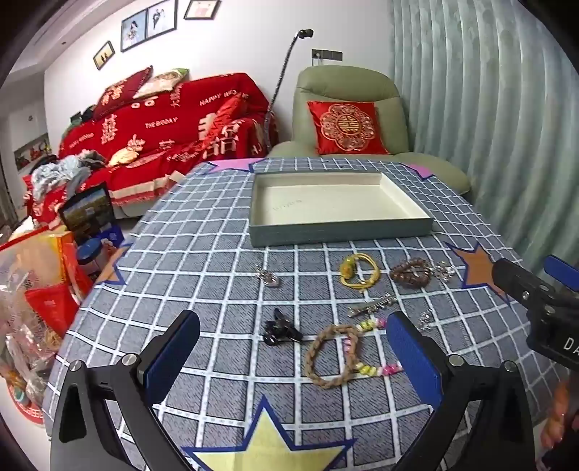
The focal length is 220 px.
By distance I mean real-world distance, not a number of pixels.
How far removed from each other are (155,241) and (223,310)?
19.4 cm

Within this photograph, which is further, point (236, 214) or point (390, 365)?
point (236, 214)

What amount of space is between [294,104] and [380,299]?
1.42 meters

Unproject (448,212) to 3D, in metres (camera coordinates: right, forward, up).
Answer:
(0.347, 0.405, 0.079)

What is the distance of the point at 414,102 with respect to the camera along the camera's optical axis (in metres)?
1.13

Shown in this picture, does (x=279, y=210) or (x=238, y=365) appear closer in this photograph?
(x=238, y=365)

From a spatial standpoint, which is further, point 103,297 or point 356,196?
point 356,196

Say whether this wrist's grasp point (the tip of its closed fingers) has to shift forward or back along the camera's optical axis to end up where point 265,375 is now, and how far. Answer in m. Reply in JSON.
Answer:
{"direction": "forward", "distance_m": 0.039}

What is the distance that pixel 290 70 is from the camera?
1387 millimetres

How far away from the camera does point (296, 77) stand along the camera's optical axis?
1.42 m

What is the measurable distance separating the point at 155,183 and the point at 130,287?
104.8 centimetres

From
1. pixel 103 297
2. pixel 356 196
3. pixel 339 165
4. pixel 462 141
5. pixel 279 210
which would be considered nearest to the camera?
pixel 103 297

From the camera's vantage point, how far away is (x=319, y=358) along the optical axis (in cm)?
18.2

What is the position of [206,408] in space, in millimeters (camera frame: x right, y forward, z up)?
(-72, 141, -133)

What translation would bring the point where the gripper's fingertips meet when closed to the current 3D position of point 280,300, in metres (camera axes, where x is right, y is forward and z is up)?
(-0.012, 0.105, -0.022)

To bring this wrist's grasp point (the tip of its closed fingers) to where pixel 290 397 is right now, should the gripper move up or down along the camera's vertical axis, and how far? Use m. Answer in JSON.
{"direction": "down", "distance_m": 0.087}

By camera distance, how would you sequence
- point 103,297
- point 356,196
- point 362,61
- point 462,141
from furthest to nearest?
point 362,61
point 462,141
point 356,196
point 103,297

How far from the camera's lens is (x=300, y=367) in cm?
17.6

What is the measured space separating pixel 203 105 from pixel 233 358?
174.9 cm

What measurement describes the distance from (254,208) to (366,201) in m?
0.22

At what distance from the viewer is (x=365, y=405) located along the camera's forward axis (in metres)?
0.14

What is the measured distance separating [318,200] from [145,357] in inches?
15.10

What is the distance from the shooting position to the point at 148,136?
4.485ft

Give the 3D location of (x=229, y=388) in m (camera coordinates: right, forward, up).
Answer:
(-0.053, 0.157, -0.119)

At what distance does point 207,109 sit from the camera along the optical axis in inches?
52.82

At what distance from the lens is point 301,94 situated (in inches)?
46.62

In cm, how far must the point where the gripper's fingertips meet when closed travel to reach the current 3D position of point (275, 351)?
8.5
